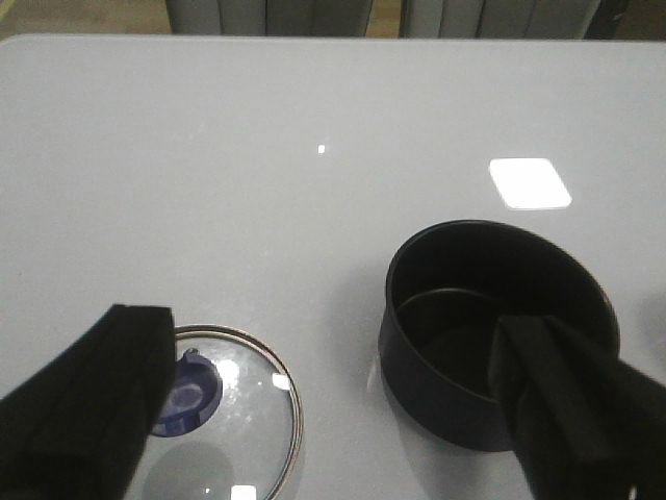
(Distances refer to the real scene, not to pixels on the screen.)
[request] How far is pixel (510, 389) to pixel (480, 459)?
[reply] The straight-line distance between pixel (510, 389) and pixel (480, 459) is 33.1 cm.
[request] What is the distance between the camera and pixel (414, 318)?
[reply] The camera depth at pixel (414, 318) is 46.2 cm.
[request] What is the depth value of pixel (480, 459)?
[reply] The distance from the camera to pixel (480, 459) is 38.1 cm.
